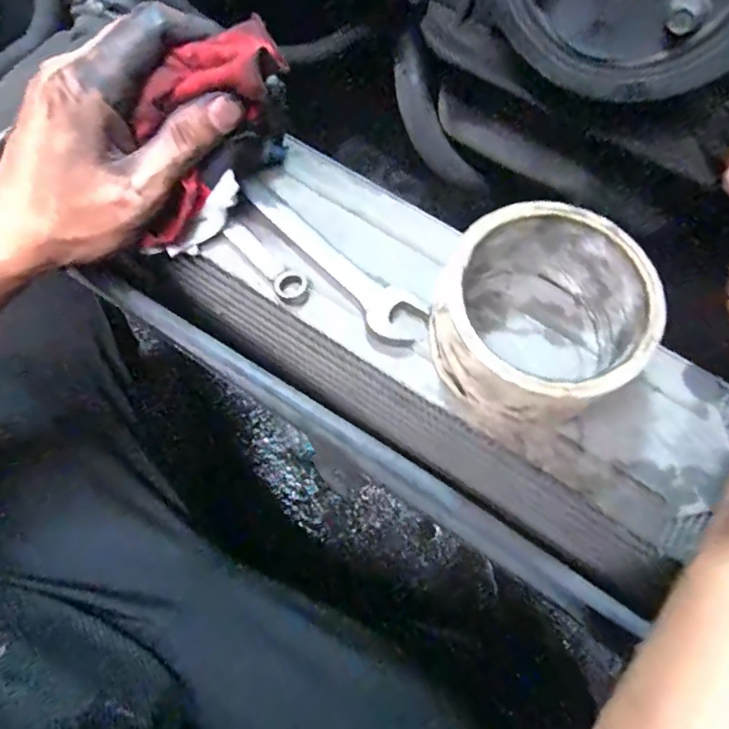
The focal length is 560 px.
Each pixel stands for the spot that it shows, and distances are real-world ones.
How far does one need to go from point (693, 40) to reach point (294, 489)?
647 mm

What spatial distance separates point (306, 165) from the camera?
31.5 centimetres

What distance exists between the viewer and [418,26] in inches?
15.74

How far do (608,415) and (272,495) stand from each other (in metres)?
0.575

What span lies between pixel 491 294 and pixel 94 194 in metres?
0.198

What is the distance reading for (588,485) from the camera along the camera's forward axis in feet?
0.823

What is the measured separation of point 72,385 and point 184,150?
0.330m

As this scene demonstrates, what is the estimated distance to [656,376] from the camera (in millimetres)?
271

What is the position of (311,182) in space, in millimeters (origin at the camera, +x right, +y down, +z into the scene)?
(-30, -102, 311)

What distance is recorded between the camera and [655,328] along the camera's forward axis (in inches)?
8.87

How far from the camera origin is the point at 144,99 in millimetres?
256

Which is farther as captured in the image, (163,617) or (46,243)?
(163,617)

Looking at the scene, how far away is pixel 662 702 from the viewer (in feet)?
0.625

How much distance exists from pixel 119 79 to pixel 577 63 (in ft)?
0.811

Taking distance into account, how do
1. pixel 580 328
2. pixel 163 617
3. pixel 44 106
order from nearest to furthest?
pixel 44 106
pixel 580 328
pixel 163 617

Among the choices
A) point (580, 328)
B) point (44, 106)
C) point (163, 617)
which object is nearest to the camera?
point (44, 106)

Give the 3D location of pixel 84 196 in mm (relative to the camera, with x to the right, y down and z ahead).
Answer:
(-130, -78, 257)

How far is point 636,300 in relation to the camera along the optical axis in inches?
9.49

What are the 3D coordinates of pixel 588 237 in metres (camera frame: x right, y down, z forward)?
(0.101, -0.058, 0.252)

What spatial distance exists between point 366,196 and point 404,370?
0.105 m

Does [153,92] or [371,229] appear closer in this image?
[153,92]

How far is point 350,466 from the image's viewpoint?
30.28 inches

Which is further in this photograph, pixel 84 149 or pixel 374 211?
pixel 374 211
